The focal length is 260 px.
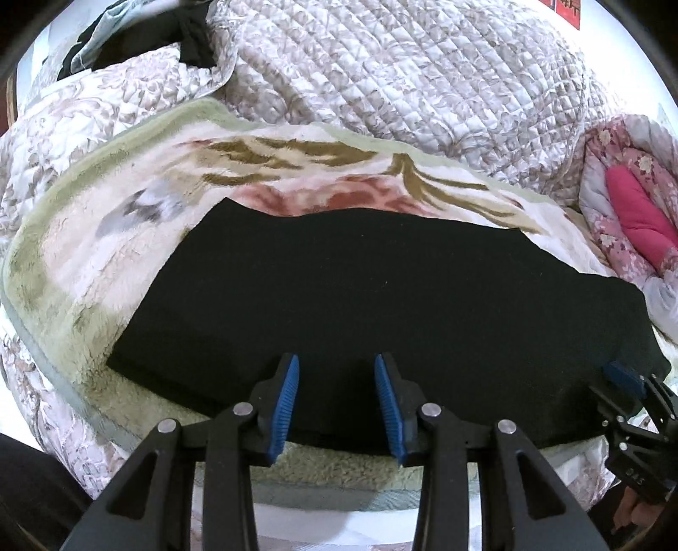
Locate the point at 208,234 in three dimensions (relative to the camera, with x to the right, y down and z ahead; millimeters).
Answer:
(-92, -41, 171)

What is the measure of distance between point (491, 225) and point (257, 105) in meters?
0.458

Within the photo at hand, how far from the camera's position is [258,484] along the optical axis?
88mm

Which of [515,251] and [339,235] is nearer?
[339,235]

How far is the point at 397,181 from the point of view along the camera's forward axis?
0.302 meters

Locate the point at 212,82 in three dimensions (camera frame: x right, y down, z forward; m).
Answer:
(-0.236, -0.400, 0.336)

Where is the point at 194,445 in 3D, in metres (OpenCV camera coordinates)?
(-0.043, 0.048, 0.061)

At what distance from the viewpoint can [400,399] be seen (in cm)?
8.4

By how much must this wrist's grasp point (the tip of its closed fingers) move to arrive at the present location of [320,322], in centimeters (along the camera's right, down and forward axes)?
(-0.8, -1.8, 0.9)

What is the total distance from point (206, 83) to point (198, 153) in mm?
296

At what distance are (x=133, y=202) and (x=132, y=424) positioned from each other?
0.608ft

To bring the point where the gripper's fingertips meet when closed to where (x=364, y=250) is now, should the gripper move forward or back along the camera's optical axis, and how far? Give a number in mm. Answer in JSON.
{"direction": "forward", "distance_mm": 52}

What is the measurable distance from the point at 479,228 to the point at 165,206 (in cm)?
28.6

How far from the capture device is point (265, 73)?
343 millimetres

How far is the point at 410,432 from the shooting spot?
0.228ft

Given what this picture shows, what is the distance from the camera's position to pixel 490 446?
6.0 centimetres

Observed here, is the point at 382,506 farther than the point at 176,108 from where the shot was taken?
No

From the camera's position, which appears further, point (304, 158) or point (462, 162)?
point (462, 162)

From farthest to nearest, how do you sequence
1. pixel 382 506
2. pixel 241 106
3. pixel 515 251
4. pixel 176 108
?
pixel 241 106
pixel 176 108
pixel 515 251
pixel 382 506

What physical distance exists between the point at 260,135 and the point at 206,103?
0.566 ft

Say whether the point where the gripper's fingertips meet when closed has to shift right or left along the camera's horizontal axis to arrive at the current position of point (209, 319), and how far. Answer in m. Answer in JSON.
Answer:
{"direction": "left", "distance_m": 0.067}

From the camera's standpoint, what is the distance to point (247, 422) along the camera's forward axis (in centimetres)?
7.0

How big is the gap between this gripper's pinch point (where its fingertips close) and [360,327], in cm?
2.3

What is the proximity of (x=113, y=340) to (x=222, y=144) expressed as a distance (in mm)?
232

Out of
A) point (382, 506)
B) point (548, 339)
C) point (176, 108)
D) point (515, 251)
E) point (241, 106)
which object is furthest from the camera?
point (241, 106)

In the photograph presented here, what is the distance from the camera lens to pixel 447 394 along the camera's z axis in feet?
0.400

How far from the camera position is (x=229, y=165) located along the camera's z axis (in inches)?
9.09
